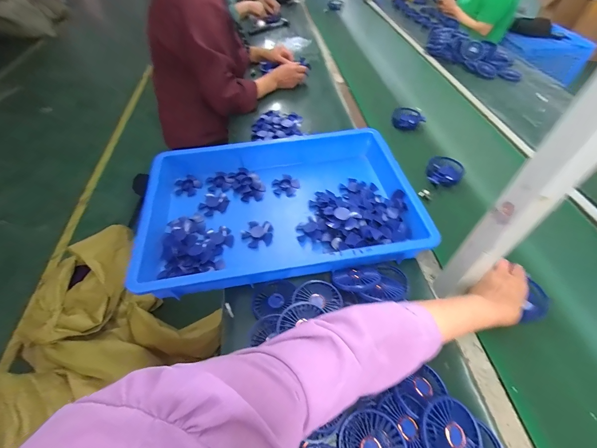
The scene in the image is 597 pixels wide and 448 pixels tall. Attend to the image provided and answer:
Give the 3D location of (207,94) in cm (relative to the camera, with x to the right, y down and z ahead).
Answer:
(-27.7, -39.4, 83.9)

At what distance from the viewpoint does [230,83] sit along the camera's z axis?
829mm

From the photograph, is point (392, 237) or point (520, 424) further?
point (392, 237)

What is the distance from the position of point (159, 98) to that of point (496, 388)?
3.837ft

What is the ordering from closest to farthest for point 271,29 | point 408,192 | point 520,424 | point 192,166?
point 520,424 < point 408,192 < point 192,166 < point 271,29

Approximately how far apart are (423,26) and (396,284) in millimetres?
1530

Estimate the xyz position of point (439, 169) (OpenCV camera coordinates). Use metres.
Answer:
(0.365, -0.140, 0.709)

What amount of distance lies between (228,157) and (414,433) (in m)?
0.67

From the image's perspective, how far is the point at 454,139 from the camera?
0.82 meters

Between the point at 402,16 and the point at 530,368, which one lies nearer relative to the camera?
the point at 530,368

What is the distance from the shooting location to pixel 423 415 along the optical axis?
1.231 feet

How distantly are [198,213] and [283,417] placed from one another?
0.55 meters

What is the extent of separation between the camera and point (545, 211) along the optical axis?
32.3 centimetres

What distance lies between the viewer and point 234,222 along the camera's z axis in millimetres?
633

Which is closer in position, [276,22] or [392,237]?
[392,237]

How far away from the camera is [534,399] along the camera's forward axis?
0.43 meters

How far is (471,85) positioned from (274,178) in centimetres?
86.6

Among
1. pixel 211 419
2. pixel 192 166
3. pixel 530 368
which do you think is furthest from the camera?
pixel 192 166

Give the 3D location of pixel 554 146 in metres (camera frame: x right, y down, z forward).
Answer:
(0.263, -0.079, 0.282)

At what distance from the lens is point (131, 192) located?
1.30 meters

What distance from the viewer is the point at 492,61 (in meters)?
1.11

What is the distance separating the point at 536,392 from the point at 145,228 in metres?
0.72

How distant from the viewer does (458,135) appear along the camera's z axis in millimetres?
830
